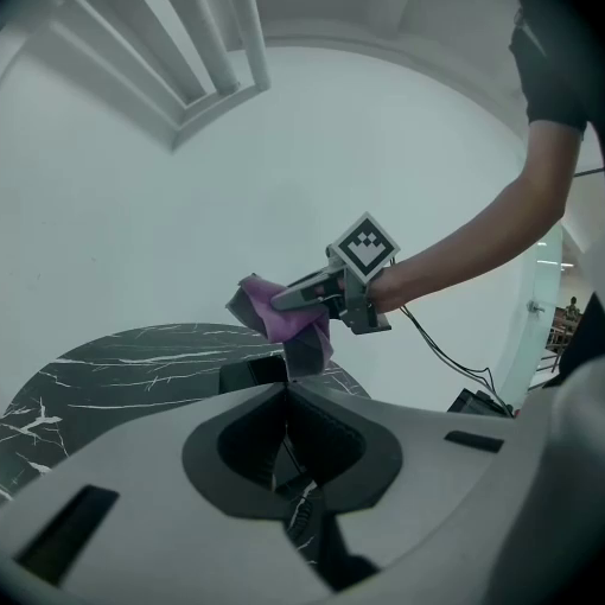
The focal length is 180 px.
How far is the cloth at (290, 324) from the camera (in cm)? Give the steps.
Physical size ≈ 20.1 cm
Endpoints: (249, 277), (326, 365)
Size in pixels = sqrt((326 - 249)^2 + (365 - 277)^2) = 117 px
Distance = focal length * physical size / size in pixels = 180 * 20.1 / 117 = 30.9 cm
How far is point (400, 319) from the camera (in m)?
0.701
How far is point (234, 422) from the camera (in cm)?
6.3
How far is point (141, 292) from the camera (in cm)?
77.4
